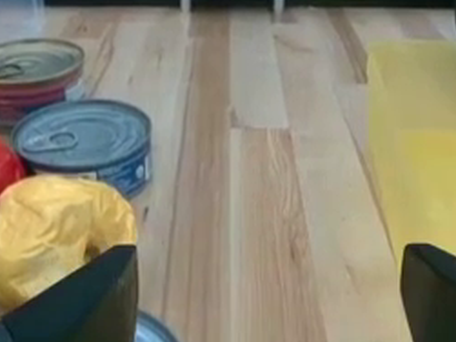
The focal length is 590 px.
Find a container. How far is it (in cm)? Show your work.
Pixel: (84, 139)
Opposite edges: (20, 123), (149, 156)
Apparent size = sqrt((149 - 20)**2 + (156 - 123)**2) = 133 px
Physical size ~ 8.7 cm
Depth = focal length * physical size / apparent size = 590 * 8.7 / 133 = 38.6 cm
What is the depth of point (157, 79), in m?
0.513
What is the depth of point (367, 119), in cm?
44.9
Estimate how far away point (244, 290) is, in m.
0.295
